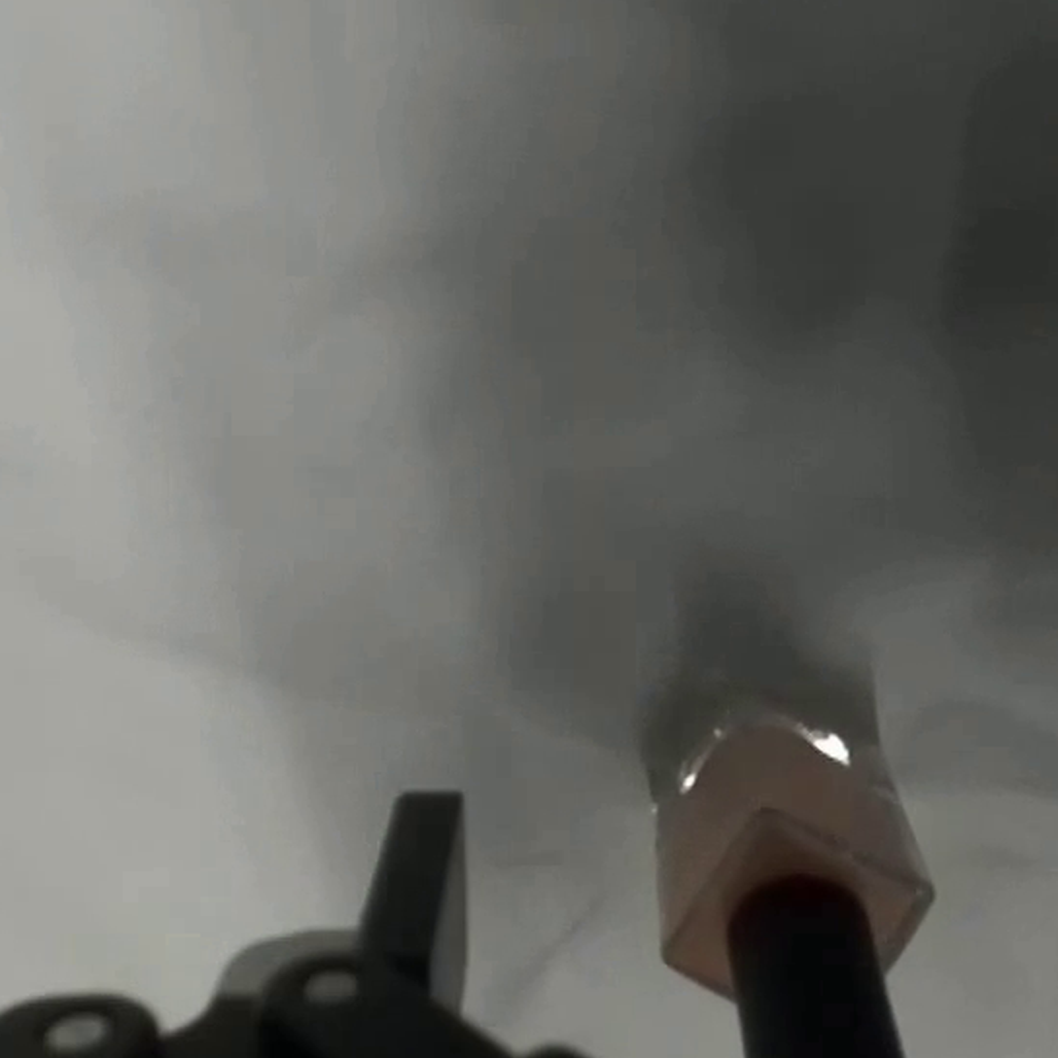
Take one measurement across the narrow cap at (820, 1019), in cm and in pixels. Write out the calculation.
Real size ≈ 1.7 cm
Opposite edges: (741, 1032), (891, 1009)
Size in the image = √((891 - 741)² + (1032 - 1009)²) = 152 px
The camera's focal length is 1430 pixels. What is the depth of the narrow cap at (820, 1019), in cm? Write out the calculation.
Depth = focal length × real size / size in the image = 1430 × 1.7 / 152 = 16.0 cm
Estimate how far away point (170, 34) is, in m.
0.176
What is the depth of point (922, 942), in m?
0.230
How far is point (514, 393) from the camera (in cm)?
19.4
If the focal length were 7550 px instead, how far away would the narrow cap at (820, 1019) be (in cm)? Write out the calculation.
Depth = focal length × real size / size in the image = 7550 × 1.7 / 152 = 84.4 cm
